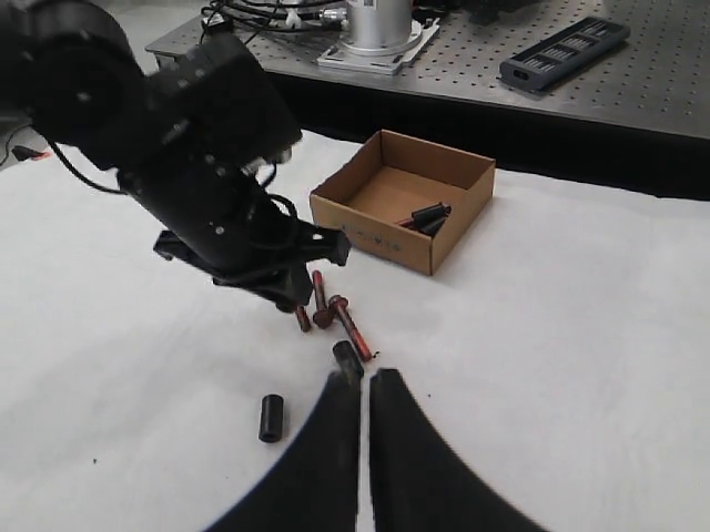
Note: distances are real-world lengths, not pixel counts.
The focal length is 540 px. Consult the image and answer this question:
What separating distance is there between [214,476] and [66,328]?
23.6 centimetres

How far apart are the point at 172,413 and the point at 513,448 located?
0.28 meters

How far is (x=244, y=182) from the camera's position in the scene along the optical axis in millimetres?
337

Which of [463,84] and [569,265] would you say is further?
[463,84]

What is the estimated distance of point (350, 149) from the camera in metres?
0.72

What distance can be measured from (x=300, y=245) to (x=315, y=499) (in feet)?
1.04

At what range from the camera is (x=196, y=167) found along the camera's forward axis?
0.31m

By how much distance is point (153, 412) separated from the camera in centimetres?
46.2

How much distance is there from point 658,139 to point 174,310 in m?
0.54

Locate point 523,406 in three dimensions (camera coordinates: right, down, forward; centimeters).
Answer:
(12.9, 13.1, 43.4)

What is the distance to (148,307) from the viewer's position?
551mm

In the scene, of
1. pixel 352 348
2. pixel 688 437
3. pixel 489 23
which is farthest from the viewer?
pixel 489 23

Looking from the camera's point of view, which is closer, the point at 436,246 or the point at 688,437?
the point at 688,437

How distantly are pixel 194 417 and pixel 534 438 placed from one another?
0.891ft

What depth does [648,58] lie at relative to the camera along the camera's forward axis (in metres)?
0.70

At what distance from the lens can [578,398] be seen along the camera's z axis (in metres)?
0.43

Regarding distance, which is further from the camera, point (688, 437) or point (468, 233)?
point (468, 233)

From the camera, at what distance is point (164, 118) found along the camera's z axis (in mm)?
292

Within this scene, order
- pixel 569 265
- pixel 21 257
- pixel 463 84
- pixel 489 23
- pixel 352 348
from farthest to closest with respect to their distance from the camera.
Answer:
pixel 489 23
pixel 463 84
pixel 21 257
pixel 569 265
pixel 352 348

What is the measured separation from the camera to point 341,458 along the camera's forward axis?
0.08 metres

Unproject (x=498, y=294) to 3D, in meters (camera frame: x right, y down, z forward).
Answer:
(0.131, 0.050, 0.519)

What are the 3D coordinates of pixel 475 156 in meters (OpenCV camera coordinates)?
(0.127, -0.094, 0.602)

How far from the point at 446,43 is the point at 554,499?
0.62 metres
